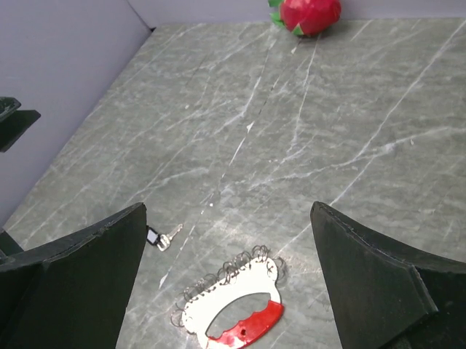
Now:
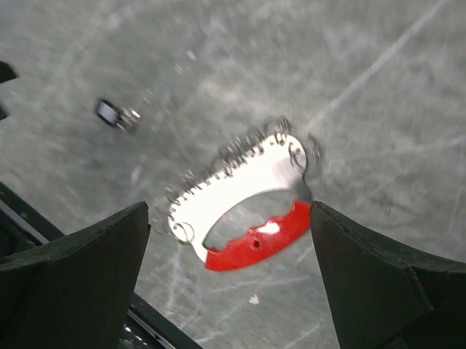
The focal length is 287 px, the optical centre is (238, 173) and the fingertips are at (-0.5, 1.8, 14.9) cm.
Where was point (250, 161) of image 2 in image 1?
[242, 273]
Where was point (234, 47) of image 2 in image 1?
[238, 203]
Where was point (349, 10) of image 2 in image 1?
[301, 189]
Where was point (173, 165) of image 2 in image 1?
[191, 274]
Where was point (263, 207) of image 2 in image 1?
[249, 305]
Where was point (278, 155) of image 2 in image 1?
[260, 269]
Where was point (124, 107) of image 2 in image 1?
[163, 234]
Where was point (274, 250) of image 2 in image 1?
[255, 337]
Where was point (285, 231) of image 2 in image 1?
[262, 323]
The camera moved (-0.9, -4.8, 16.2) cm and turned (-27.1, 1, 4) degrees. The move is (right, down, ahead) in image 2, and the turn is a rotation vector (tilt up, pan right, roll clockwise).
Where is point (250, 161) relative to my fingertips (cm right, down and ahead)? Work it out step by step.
Same point in image 1: (242, 273)
Lens distortion: small
Without the rotation = (242, 273) rotated by (27.1, -1, -4) degrees = (239, 133)
Disparity in y = 133 - 161 = -28 px
Pixels from centre = 133 - 173 = -40 px
Depth = (focal length * move down - pixels from centre * move ahead) / disparity = (287 * (-4.8) - (-40) * 16.2) / (-28) = (-1377.6 - (-648)) / (-28) = -729.6 / (-28) = 26.1 cm
Right of the camera = (x - centre x) * depth / focal length = (250 - 238) * 26.1 / 287 = 1.1 cm
Down from the camera = (y - centre y) * depth / focal length = (161 - 173) * 26.1 / 287 = -1.1 cm
From the fingertips = (right, down, depth) - fingertips = (1.1, -1.1, 26.1) - (-0.5, 1.8, 14.9) = (1.6, -2.9, 11.2) cm
Between the fingers? no
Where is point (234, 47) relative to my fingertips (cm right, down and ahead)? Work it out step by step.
Same point in image 1: (238, 203)
Lens distortion: small
Without the rotation = (238, 203) rotated by (27.1, -1, -4) degrees = (230, 62)
Disparity in y = 62 - 47 = 15 px
Pixels from centre = 62 - 173 = -111 px
Depth = (focal length * move down - pixels from centre * move ahead) / disparity = (287 * (-4.8) - (-111) * 16.2) / 15 = (-1377.6 - (-1798.2)) / 15 = 420.6 / 15 = 28.0 cm
Right of the camera = (x - centre x) * depth / focal length = (234 - 238) * 28.0 / 287 = -0.4 cm
Down from the camera = (y - centre y) * depth / focal length = (47 - 173) * 28.0 / 287 = -12.3 cm
From the fingertips = (right, down, depth) - fingertips = (-0.4, -12.3, 28.0) - (-0.5, 1.8, 14.9) = (0.1, -14.1, 13.1) cm
Between the fingers? no
